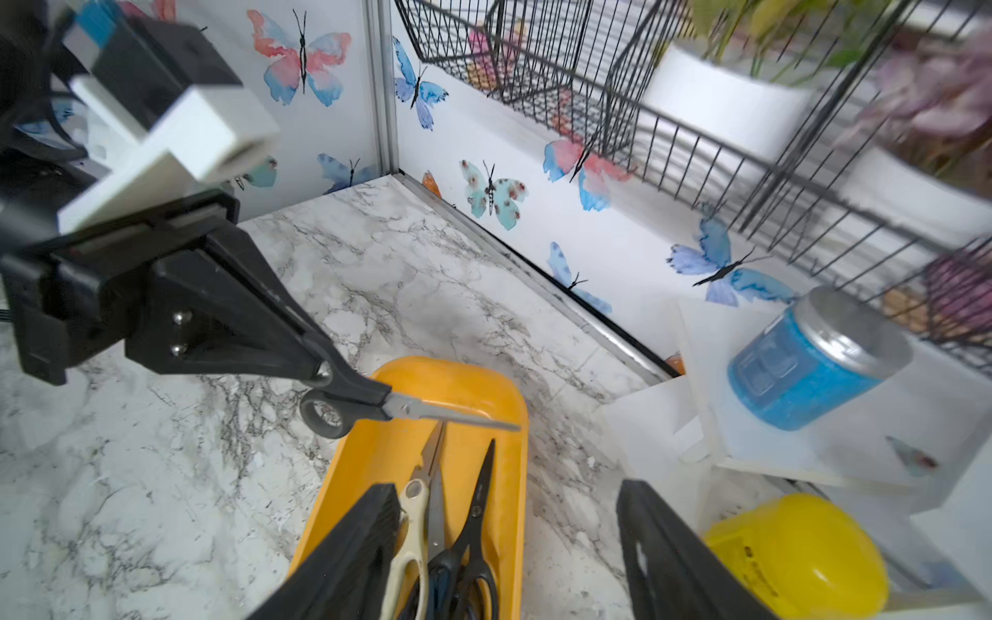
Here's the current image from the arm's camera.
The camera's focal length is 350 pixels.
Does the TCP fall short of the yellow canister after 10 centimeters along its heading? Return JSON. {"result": false}
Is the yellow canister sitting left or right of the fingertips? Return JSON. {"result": "right"}
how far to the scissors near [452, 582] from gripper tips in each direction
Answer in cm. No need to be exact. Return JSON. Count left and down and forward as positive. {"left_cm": 4, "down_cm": 22, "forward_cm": 9}
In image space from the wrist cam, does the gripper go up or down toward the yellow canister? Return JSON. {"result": "down"}
